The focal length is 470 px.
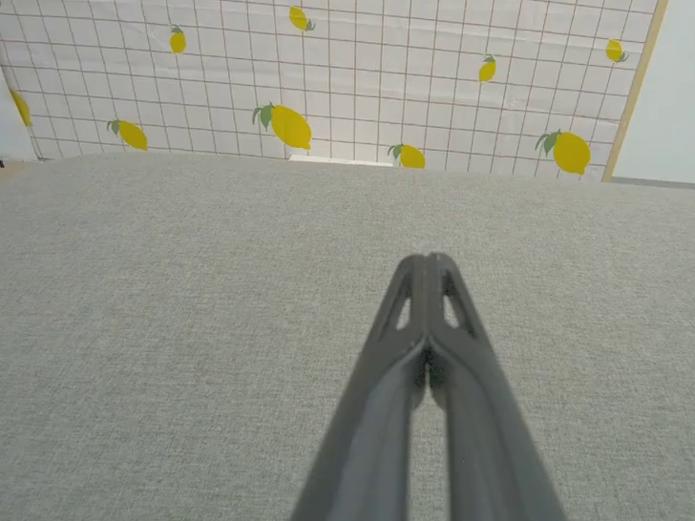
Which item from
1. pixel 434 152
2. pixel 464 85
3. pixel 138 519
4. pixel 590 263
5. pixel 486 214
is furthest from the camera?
pixel 434 152

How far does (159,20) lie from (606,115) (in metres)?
0.886

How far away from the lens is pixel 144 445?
0.229 m

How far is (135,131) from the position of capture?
41.32 inches

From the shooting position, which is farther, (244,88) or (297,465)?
(244,88)

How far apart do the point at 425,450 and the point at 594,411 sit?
0.092 m

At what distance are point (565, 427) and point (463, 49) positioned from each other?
2.611ft

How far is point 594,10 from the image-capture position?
771mm

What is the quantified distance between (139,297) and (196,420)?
10.7cm

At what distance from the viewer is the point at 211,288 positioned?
316 millimetres

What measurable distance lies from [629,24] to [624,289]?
28.74 inches

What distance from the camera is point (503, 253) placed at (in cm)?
33.5

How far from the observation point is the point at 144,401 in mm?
248

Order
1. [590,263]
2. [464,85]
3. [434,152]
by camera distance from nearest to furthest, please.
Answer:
[590,263]
[464,85]
[434,152]

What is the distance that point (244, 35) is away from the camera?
2.934 ft

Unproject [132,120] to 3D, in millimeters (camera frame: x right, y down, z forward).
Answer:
(-452, -298, 1036)

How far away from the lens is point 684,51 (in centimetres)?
92.2

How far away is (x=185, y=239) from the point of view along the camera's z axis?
36.5cm

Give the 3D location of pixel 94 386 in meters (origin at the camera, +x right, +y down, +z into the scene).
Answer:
(-0.128, 0.064, 0.256)

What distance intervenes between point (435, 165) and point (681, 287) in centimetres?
72.9

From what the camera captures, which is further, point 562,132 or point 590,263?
point 562,132

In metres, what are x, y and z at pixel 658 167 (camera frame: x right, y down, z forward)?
(0.783, -0.235, 1.082)

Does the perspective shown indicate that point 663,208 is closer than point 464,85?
Yes
